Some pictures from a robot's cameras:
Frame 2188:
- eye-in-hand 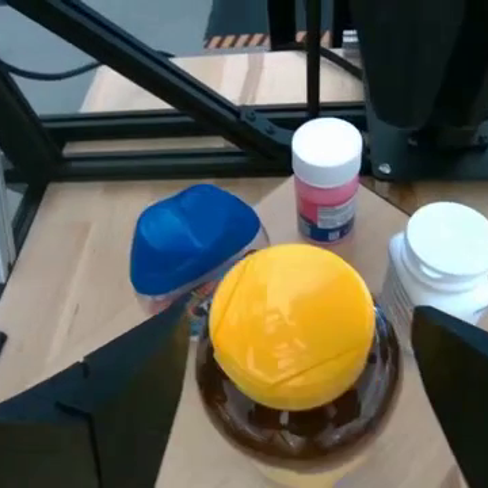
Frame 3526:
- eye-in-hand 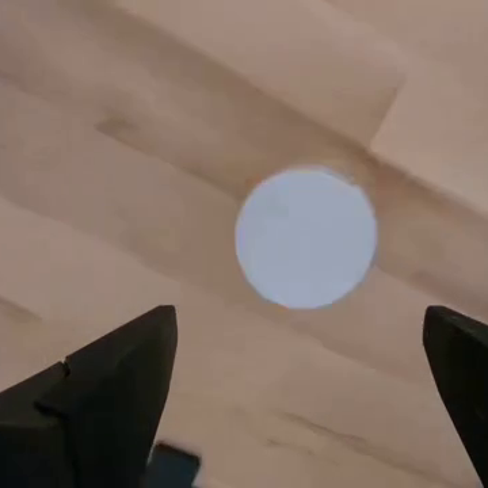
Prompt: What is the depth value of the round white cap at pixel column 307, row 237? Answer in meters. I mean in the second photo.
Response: The depth is 0.137 metres.

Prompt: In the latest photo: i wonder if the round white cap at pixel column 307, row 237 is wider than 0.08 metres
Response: No.

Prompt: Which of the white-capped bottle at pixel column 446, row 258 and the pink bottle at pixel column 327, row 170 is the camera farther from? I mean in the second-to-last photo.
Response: The farther one is the pink bottle.

